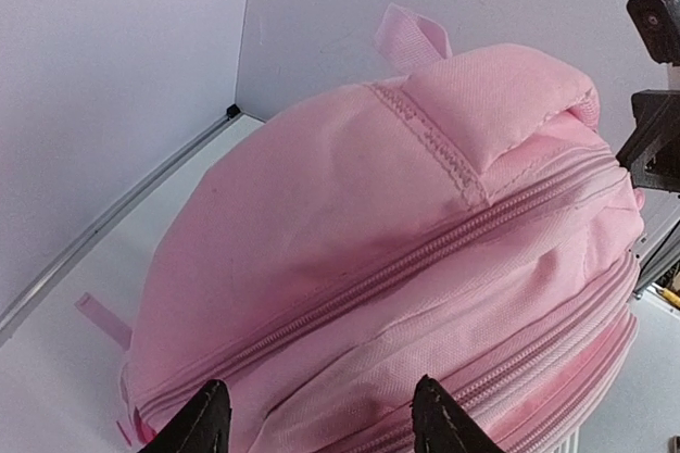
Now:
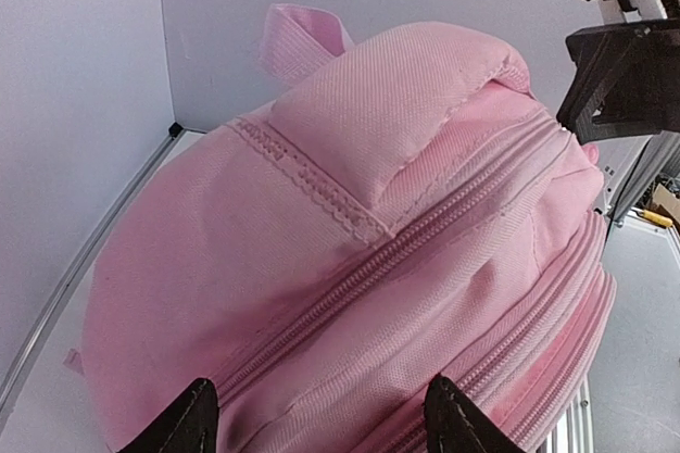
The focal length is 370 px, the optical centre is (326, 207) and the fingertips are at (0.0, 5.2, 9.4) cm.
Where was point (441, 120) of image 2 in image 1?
[540, 121]
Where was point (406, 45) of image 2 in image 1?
[519, 57]
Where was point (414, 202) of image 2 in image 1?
[511, 180]
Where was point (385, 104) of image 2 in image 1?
[502, 96]
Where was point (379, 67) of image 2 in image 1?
[499, 67]
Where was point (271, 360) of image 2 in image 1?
[345, 305]
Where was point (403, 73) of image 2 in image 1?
[517, 76]
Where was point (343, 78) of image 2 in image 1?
[471, 68]
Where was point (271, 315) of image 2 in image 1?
[362, 259]
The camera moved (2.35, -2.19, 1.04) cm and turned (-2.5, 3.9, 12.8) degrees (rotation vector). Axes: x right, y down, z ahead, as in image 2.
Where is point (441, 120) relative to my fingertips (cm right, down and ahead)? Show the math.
In image 1: (540, 121)
Lens distortion: too large to triangulate
Depth ≈ 10.5 cm
Right of the camera ≈ 3.4 cm
Down from the camera ≈ -2.6 cm
Offset = (right, down, depth) − fingertips = (3.4, -2.6, 10.5) − (0.0, 5.2, 9.4) = (3.4, -7.8, 1.1) cm
Between the fingers? no
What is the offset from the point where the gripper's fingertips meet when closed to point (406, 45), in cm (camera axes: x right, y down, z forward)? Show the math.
In image 1: (519, 57)
Lens distortion: too large to triangulate
Depth ≈ 11.0 cm
Right of the camera ≈ 2.6 cm
Down from the camera ≈ -5.2 cm
Offset = (right, down, depth) − fingertips = (2.6, -5.2, 11.0) − (0.0, 5.2, 9.4) = (2.6, -10.4, 1.6) cm
Between the fingers? no
